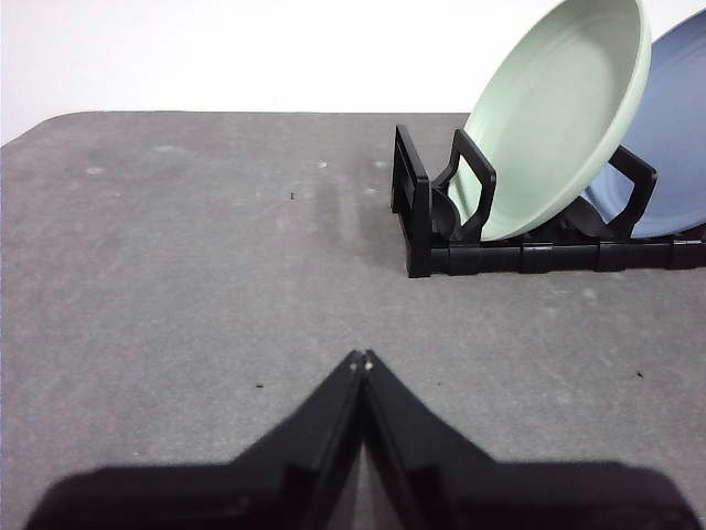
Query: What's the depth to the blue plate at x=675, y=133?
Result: 39.9 centimeters
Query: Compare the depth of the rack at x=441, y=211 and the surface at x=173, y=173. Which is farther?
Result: The surface at x=173, y=173
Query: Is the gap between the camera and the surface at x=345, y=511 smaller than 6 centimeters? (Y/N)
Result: N
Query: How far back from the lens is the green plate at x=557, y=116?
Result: 37.7 centimeters
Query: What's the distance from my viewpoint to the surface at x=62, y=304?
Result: 33.4 centimeters
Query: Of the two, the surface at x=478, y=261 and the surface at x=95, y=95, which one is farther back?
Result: The surface at x=95, y=95
